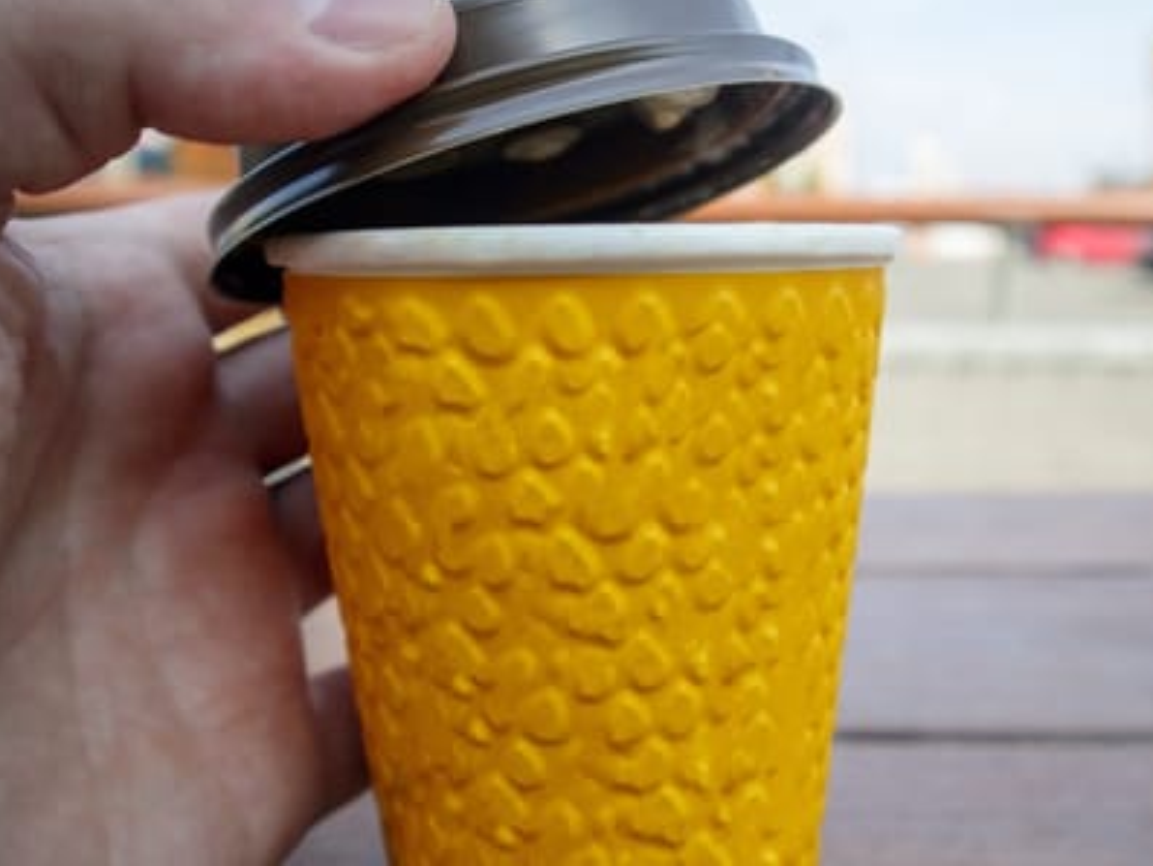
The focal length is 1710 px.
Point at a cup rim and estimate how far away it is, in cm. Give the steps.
Location: (588, 248)
Edge pixels: (268, 254), (895, 242)
Size in pixels = √((895 - 268)² + (254 - 242)²) = 627 px
True size ≈ 8.2 cm
Distance from the camera = focal length · true size / size in pixels = 1710 · 8.2 / 627 = 22.4 cm
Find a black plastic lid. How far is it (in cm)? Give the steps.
Location: (547, 120)
Edge pixels: (210, 225), (803, 50)
Size in pixels = √((803 - 210)² + (225 - 50)²) = 618 px
True size ≈ 8.7 cm
Distance from the camera = focal length · true size / size in pixels = 1710 · 8.7 / 618 = 24.1 cm
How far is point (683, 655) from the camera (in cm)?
23.9
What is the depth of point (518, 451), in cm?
22.9
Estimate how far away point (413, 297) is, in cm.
22.8
